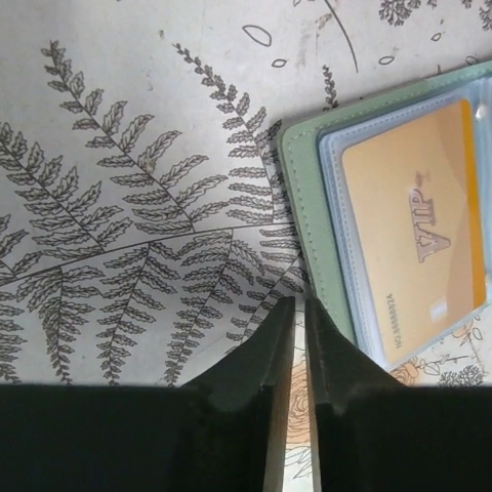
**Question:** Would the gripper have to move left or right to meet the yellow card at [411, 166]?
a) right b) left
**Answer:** a

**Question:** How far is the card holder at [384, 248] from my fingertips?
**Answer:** 4 cm.

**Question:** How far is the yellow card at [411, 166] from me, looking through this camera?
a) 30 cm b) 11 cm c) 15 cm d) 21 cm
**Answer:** c

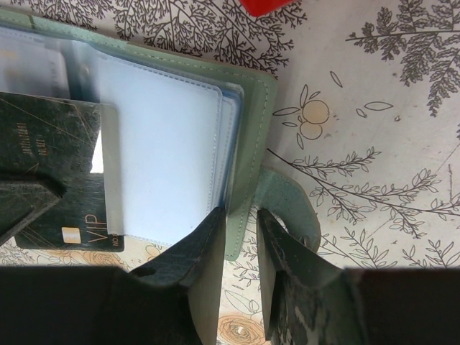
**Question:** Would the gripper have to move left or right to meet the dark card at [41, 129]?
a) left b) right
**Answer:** a

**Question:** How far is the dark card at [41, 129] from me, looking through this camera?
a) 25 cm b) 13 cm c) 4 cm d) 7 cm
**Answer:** b

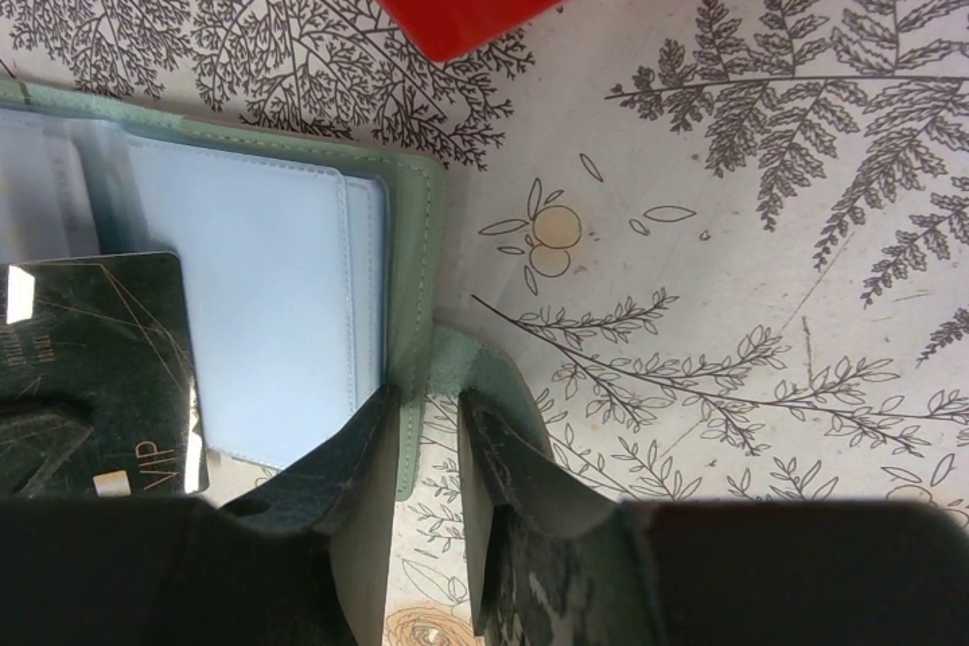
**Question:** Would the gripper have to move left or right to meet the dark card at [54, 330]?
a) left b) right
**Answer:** a

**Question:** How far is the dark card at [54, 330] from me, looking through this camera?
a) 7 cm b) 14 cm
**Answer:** b

